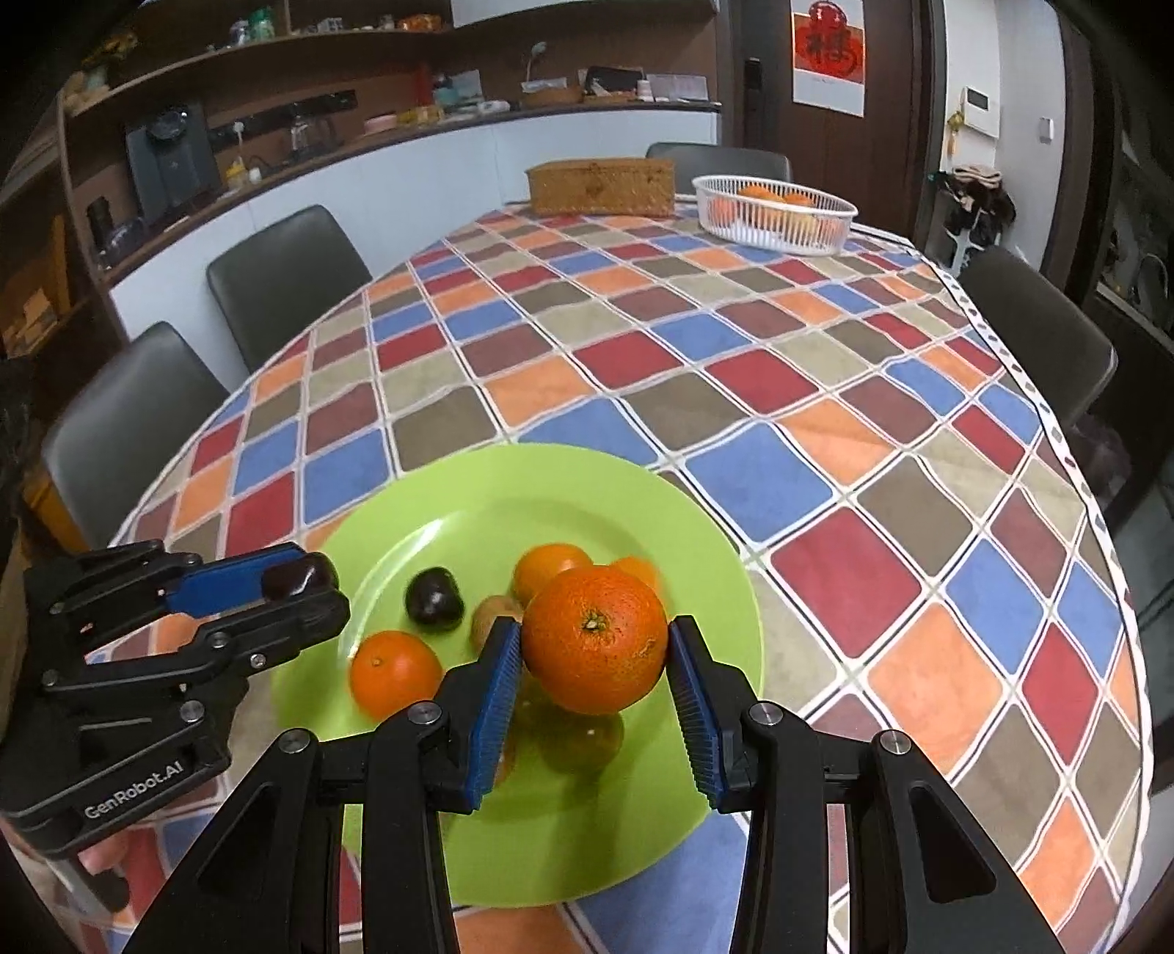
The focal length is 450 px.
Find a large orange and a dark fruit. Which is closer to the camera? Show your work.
Large orange: pixel (596, 627), depth ≈ 10.7 cm
Dark fruit: pixel (434, 604), depth ≈ 18.1 cm
Compare the depths: 10.7 < 18.1
Answer: large orange
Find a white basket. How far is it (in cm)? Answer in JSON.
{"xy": [780, 227], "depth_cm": 51.4}
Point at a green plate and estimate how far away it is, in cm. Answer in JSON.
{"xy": [548, 836], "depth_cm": 12.7}
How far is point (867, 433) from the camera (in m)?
0.27
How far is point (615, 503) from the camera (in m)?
0.22
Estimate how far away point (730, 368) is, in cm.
32.0
